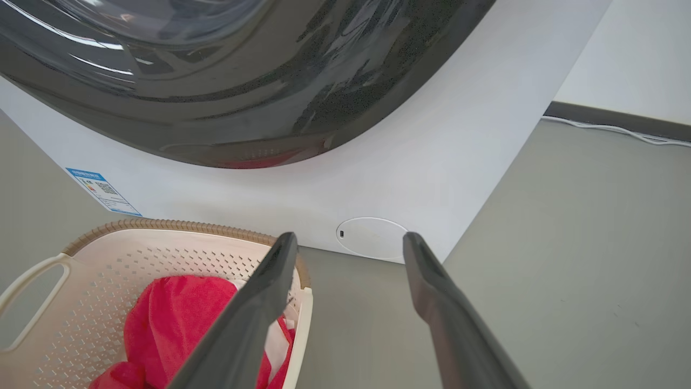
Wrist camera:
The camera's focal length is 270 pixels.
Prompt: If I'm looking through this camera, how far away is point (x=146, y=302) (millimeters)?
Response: 379 millimeters

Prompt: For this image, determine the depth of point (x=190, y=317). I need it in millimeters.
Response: 366 millimeters

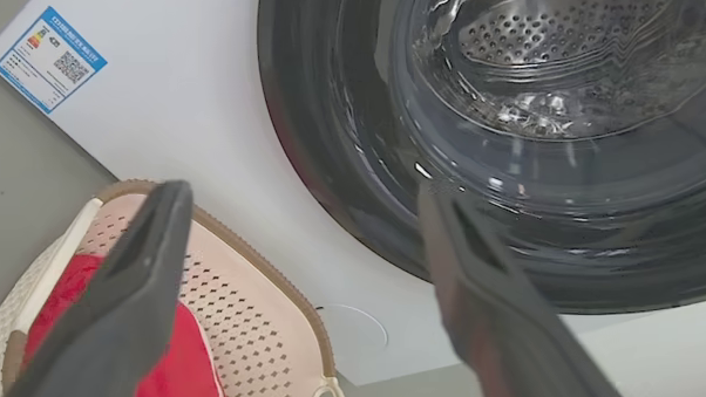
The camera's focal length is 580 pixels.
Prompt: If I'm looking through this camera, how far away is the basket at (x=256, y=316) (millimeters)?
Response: 602 millimeters

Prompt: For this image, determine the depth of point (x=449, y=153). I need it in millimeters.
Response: 518 millimeters

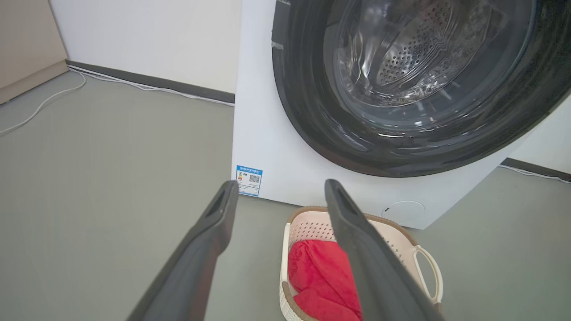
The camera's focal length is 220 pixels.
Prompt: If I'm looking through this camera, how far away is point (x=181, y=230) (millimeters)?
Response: 483 millimeters

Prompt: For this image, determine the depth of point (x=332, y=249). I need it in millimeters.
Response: 471 millimeters

